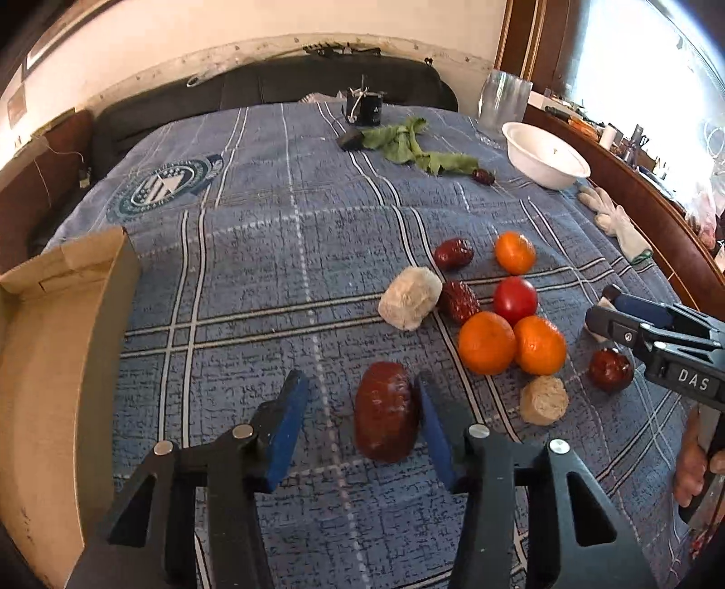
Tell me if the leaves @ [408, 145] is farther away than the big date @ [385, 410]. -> yes
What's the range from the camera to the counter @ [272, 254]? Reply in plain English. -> From the viewpoint of this photo, the counter @ [272, 254] is 177 mm away.
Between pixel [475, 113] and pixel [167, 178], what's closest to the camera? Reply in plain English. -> In the comparison between pixel [475, 113] and pixel [167, 178], the closer to the camera is pixel [167, 178].
